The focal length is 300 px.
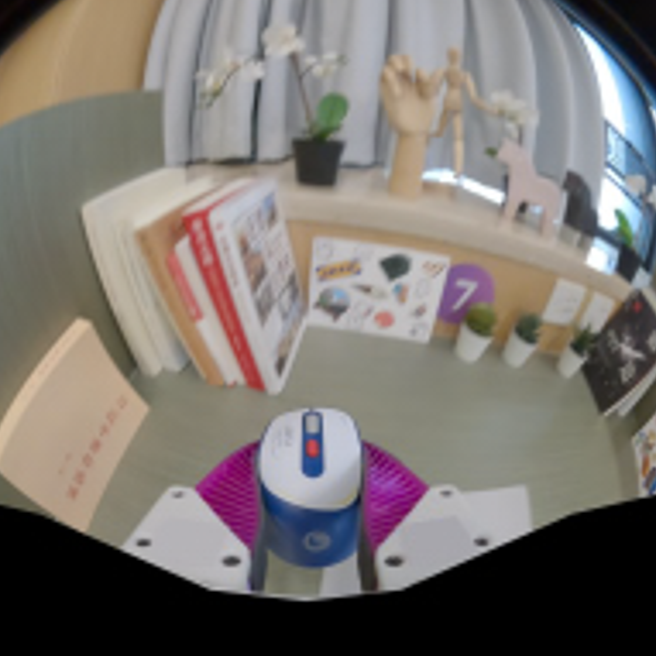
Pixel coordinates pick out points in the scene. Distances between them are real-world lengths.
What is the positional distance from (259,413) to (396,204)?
34.7cm

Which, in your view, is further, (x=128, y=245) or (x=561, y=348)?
(x=561, y=348)

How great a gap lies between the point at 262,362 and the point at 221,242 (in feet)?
0.506

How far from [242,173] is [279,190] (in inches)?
8.08

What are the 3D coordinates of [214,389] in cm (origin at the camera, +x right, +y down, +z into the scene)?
(-15.5, 8.5, 38.7)

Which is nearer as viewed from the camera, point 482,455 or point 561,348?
point 482,455

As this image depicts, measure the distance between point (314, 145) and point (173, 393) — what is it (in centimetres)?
41.5

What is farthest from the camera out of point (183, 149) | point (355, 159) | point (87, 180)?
point (183, 149)

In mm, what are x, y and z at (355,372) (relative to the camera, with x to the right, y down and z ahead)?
(41, 65, 435)

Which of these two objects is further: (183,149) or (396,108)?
(183,149)

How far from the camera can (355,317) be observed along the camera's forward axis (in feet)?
1.618

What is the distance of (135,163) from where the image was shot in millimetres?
300

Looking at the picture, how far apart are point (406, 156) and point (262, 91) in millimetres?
401

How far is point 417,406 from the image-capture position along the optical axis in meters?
0.393

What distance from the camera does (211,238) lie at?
26.1 cm

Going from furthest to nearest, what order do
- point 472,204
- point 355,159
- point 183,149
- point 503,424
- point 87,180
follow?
point 183,149 > point 355,159 > point 472,204 > point 503,424 > point 87,180

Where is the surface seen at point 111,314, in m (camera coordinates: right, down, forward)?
(-0.284, -0.019, 0.322)

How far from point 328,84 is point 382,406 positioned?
0.707m

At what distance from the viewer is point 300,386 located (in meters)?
0.407

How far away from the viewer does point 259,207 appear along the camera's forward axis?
33.0 cm

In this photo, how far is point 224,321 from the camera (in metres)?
0.325

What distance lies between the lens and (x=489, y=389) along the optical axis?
422 mm

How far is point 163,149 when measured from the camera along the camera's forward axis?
348 millimetres
